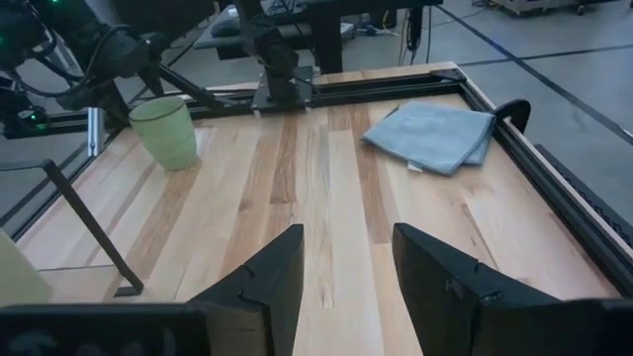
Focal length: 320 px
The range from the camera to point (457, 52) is 3039 mm.
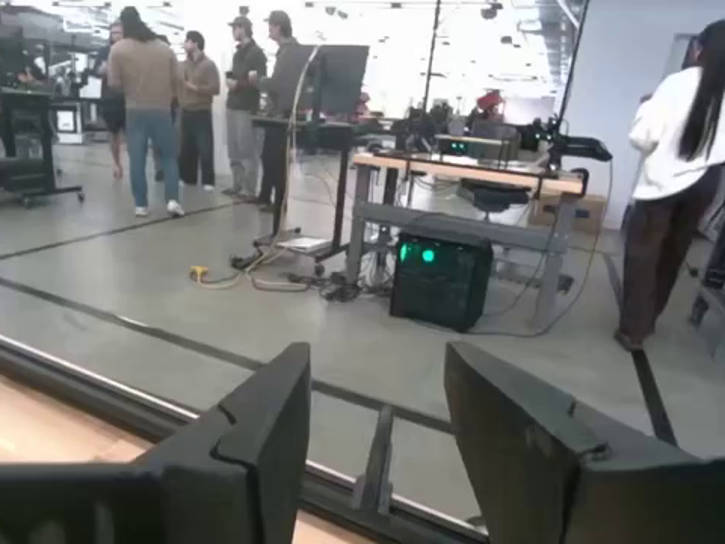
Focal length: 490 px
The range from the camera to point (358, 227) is 2835 mm.
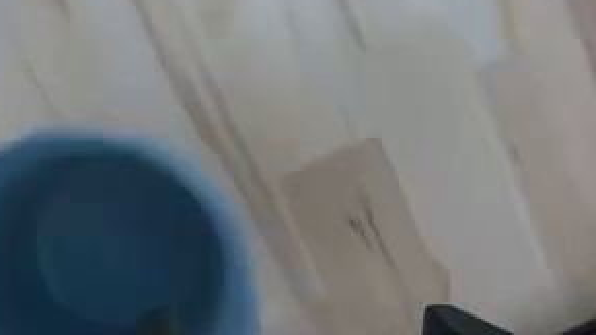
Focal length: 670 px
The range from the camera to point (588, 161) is 280 mm.
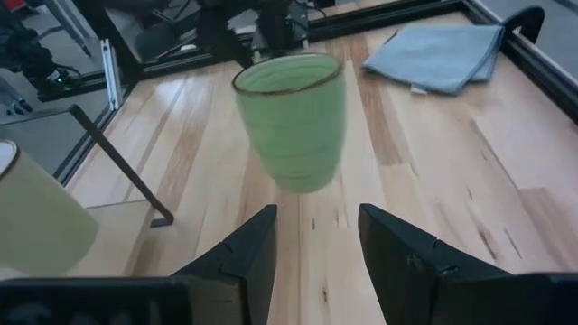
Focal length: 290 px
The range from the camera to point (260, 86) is 265 mm.
